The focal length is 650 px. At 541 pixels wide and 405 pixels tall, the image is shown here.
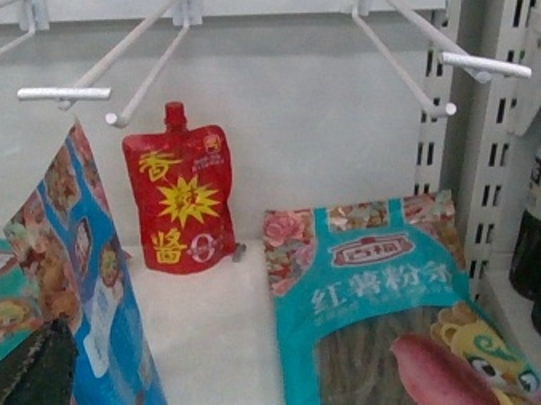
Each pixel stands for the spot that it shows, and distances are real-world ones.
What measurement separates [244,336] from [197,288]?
0.288 ft

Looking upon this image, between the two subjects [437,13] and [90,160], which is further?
[437,13]

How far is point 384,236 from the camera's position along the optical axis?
0.63 metres

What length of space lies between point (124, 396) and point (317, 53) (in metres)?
0.36

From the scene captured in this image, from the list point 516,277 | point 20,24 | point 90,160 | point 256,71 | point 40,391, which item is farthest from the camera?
point 516,277

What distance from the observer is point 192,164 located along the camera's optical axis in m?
0.61

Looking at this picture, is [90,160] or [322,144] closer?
[90,160]

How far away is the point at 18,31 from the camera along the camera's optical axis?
0.59 meters

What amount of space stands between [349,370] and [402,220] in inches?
8.51

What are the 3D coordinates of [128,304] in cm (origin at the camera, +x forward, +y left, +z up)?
(46.4, 10.3, -7.4)

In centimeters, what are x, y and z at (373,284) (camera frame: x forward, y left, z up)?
(55.9, -9.0, -7.1)

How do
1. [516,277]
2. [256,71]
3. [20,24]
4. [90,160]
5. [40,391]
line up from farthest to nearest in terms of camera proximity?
[516,277], [256,71], [20,24], [90,160], [40,391]

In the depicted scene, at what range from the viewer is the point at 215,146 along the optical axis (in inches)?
23.99

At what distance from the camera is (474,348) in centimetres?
49.1

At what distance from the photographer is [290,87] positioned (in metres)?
0.63

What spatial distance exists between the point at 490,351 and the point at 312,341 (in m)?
0.14

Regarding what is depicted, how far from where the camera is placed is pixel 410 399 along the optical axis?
44.4 centimetres

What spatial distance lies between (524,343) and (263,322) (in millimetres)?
266

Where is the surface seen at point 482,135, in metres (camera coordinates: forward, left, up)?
(0.666, -0.221, 0.071)

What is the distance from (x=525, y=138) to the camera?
2.139 ft

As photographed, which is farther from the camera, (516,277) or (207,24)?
(516,277)

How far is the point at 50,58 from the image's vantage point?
601mm

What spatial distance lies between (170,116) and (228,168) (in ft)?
0.27
